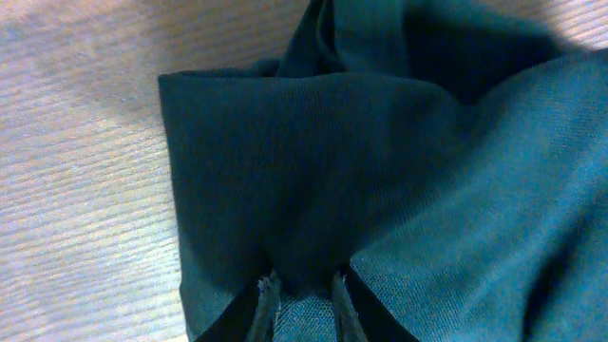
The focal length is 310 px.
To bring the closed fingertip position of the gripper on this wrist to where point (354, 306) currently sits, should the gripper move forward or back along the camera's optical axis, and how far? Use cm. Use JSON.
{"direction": "back", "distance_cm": 2.8}

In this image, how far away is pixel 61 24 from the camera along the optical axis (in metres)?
0.123

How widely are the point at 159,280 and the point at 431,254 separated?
13.4 cm

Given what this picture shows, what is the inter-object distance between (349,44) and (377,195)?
0.067 m

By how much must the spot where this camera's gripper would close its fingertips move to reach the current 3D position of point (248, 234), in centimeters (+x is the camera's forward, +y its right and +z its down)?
(0.9, -1.8, -1.3)

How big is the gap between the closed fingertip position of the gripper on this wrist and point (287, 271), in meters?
0.008

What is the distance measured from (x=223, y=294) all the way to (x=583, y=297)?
174 mm

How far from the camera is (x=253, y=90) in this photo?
11.0 centimetres

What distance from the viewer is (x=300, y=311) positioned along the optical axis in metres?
0.098

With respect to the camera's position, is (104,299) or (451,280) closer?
(451,280)

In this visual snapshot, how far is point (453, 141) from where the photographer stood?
0.111 m

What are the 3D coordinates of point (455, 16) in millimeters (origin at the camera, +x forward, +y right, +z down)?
(134, 65, -68)

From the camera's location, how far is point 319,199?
105 mm

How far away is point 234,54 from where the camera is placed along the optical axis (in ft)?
0.434

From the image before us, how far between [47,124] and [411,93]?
153 millimetres

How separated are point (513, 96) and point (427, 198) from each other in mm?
56

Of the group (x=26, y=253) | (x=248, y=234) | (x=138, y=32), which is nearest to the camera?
(x=248, y=234)

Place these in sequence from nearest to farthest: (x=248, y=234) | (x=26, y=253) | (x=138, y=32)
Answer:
(x=248, y=234), (x=138, y=32), (x=26, y=253)

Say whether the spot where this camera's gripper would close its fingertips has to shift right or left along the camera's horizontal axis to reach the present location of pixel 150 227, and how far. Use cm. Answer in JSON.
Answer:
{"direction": "left", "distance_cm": 7.5}

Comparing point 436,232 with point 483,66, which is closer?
point 436,232

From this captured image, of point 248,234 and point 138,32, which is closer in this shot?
point 248,234

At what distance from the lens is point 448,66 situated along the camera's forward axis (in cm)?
13.9

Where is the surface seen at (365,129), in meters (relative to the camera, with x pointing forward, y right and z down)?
(0.109, 0.021, -0.015)

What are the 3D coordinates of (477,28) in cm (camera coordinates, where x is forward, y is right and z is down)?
(13.5, 7.6, -6.4)

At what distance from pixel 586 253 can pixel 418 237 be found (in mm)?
106

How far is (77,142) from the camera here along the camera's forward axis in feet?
0.446

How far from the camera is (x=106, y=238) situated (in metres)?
0.150
